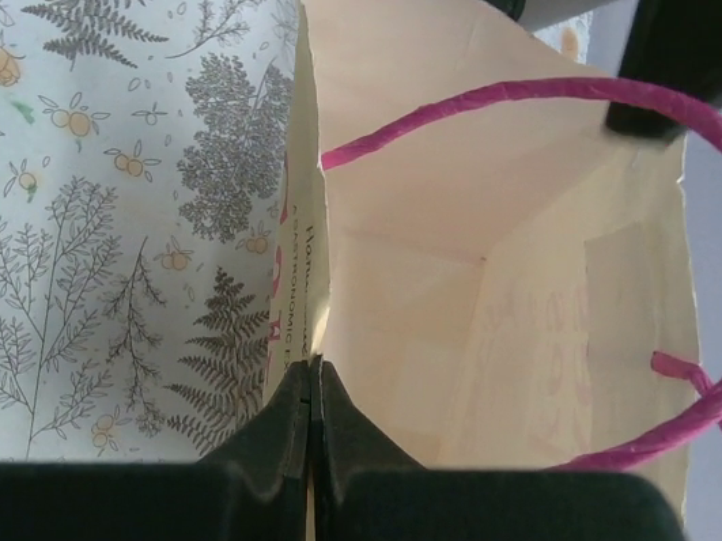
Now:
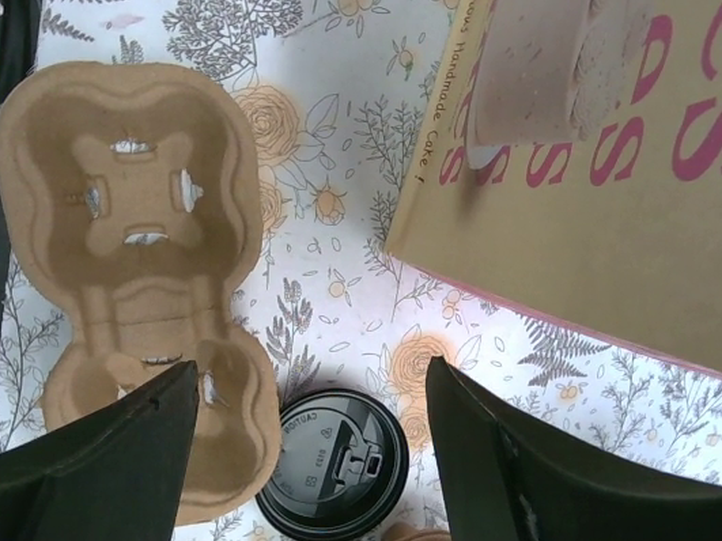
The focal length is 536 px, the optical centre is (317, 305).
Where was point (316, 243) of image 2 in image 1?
out of view
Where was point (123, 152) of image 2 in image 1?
out of view
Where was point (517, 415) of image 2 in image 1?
on the gripper
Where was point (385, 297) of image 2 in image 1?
[15, 431]
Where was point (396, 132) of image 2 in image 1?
[19, 255]
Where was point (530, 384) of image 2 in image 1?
hidden
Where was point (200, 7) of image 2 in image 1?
out of view
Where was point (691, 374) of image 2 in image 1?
hidden
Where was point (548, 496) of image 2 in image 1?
on the gripper
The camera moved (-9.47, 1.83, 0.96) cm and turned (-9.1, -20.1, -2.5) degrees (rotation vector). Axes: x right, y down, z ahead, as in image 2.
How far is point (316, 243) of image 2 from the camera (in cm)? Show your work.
Same point in image 1: out of view, so can't triangulate
Depth by eye ~ 29.9 cm
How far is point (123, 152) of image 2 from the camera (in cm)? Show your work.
Same point in image 1: out of view, so can't triangulate
Depth by eye ~ 26.0 cm
